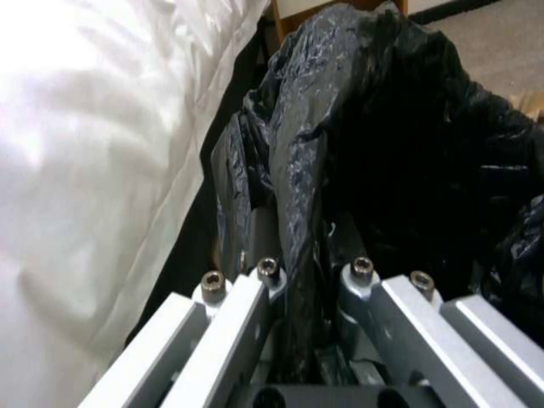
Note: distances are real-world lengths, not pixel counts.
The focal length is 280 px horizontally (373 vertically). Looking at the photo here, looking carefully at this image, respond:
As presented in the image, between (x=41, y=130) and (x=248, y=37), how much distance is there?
55.5 cm

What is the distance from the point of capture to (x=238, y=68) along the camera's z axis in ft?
2.374

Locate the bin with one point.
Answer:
(396, 141)

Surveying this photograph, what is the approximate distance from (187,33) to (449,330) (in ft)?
1.363

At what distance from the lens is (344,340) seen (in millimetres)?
93

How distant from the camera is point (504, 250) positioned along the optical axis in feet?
0.640

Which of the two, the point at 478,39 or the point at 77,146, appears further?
the point at 478,39

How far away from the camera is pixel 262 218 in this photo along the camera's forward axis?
11.3cm

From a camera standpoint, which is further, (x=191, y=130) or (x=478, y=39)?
(x=478, y=39)

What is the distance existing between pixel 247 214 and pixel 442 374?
0.283 feet

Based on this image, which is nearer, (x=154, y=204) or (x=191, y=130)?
(x=154, y=204)

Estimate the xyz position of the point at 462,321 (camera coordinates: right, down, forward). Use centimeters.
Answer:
(5.1, 2.4, 7.3)

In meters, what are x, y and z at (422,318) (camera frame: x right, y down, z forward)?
(0.039, 0.022, 0.070)

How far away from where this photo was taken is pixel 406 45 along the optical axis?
0.128m

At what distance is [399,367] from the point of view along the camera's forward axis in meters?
0.075

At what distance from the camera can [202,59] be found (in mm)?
424

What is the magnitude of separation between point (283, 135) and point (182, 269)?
0.995 feet

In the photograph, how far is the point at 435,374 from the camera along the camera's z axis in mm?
62
